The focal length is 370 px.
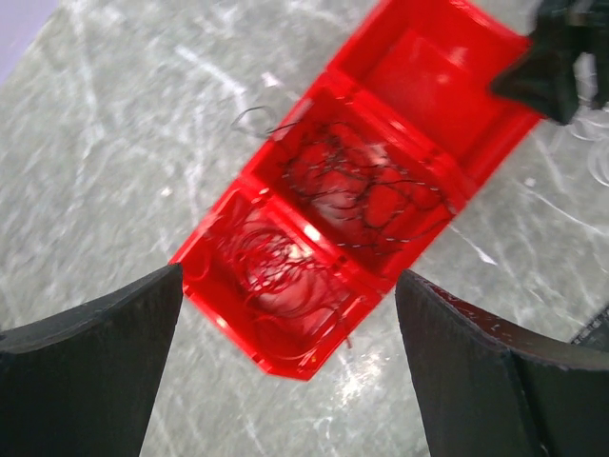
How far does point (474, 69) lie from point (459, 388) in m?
0.37

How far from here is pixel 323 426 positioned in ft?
1.35

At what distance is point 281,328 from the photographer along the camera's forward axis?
413 mm

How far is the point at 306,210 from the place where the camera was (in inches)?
16.00

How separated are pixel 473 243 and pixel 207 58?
1.183 feet

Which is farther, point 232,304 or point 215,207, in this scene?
point 232,304

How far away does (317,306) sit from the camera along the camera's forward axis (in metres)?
0.41

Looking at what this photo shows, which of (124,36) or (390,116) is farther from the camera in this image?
(124,36)

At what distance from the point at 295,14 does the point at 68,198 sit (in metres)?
0.35

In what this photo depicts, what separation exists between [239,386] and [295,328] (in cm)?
9.7

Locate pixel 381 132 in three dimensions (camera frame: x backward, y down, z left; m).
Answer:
(-0.327, -0.086, -0.068)

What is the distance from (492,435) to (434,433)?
35 mm

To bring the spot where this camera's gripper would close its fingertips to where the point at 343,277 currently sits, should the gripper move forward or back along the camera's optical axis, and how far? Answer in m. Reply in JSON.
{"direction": "forward", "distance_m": 0.182}

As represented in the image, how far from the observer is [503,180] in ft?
1.24

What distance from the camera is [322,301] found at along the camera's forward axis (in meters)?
0.41

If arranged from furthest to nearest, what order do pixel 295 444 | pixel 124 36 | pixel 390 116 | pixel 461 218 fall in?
1. pixel 124 36
2. pixel 295 444
3. pixel 461 218
4. pixel 390 116

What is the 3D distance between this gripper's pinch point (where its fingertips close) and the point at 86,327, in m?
0.08

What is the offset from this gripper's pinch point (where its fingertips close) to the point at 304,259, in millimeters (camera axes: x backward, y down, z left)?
(-254, 13, -8)

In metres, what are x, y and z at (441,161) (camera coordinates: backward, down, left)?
(-0.313, -0.059, -0.116)

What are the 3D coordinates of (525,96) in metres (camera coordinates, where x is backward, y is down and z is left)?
(-0.302, -0.110, -0.182)

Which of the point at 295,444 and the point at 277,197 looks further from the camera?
the point at 295,444

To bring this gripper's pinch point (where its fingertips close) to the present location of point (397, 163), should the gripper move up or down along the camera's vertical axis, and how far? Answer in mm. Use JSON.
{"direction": "up", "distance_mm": 86}

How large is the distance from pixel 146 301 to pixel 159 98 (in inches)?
15.44

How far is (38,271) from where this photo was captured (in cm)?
47.1

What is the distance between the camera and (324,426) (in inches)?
16.20

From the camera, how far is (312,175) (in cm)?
40.5

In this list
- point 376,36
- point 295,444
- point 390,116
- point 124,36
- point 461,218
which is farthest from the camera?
point 124,36
